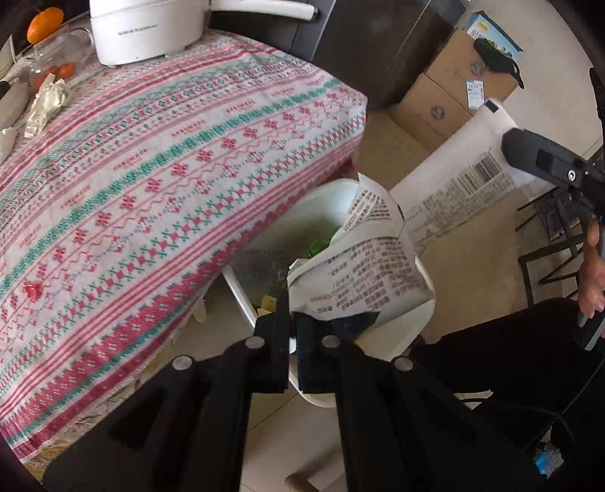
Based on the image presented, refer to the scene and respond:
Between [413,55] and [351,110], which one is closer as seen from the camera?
[351,110]

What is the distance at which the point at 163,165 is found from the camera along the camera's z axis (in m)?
0.187

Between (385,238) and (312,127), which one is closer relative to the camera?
(385,238)

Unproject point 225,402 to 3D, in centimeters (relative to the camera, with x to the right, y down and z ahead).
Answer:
(-1.9, 4.5, 5.1)

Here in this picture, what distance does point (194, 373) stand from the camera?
0.205 ft

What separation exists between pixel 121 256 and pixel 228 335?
0.327 metres

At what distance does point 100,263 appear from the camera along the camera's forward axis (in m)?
0.138

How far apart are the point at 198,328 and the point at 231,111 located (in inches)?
15.25

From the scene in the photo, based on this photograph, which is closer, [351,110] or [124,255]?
[124,255]

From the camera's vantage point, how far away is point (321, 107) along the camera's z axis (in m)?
0.269

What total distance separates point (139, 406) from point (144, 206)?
0.167 m

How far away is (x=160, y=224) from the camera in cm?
16.7

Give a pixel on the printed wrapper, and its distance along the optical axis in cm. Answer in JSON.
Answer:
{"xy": [362, 276], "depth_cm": 10.5}

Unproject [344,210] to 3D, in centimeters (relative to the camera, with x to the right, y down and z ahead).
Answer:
(7.9, -4.3, 35.2)

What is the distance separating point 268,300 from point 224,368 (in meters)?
0.213

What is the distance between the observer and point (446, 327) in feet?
1.928

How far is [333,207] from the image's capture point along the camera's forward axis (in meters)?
0.343

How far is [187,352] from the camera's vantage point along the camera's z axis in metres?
0.384
